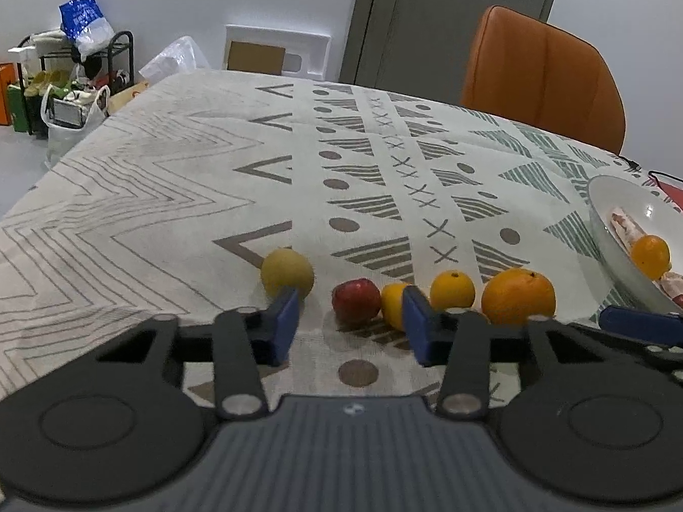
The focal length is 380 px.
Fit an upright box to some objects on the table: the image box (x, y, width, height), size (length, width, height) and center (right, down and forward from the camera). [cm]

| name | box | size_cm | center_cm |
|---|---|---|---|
| yellow fruit | [261, 248, 54, 50] | [2.5, 1.7, 1.8] | [-2.6, 1.1, 18.3] |

